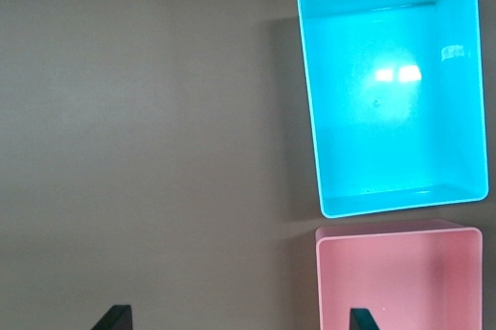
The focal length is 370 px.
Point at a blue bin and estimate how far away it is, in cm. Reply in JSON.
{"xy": [393, 48], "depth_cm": 60.1}
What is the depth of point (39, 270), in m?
0.654
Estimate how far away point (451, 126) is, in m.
0.590
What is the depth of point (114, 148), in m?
0.628
